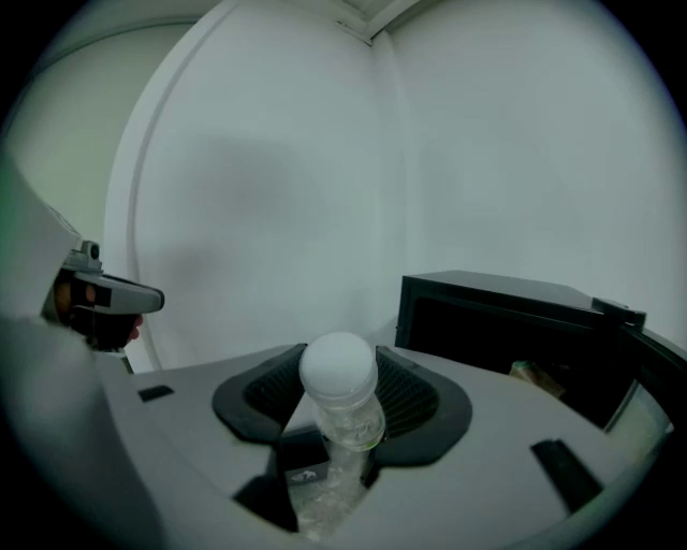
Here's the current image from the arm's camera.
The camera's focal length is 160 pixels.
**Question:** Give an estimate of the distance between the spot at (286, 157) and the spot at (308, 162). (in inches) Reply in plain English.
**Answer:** Measured in 3D, the distance from the spot at (286, 157) to the spot at (308, 162) is 3.3 in.

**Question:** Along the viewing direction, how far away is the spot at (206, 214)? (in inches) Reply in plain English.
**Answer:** Along the camera's viewing axis, the spot at (206, 214) is 14.7 in out.

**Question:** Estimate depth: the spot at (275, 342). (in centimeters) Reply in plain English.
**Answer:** The spot at (275, 342) is at a depth of 52.5 cm.

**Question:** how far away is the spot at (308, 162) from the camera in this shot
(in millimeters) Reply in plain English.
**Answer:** The depth of the spot at (308, 162) is 521 mm.

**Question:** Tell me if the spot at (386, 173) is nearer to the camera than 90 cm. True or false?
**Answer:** True

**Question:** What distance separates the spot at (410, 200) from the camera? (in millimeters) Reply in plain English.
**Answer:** The camera is separated from the spot at (410, 200) by 603 mm.

